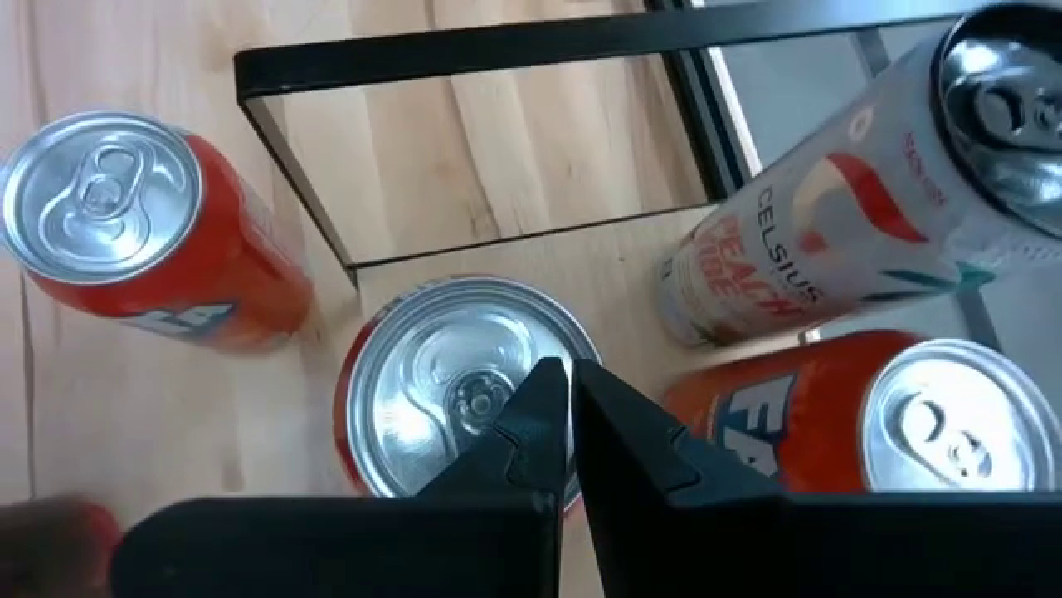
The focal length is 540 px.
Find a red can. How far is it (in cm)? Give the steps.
Pixel: (141, 238)
Edges: (131, 325), (187, 133)
Size in the image = sqrt((187 - 131)^2 + (325 - 133)^2) = 200 px
Physical size: about 6.1 cm
Depth = focal length * physical size / size in the image = 540 * 6.1 / 200 = 16.5 cm
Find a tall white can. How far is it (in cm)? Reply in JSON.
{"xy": [905, 208], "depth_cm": 11.4}
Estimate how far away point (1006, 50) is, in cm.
11.2
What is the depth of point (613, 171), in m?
0.316
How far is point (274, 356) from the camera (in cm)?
26.6
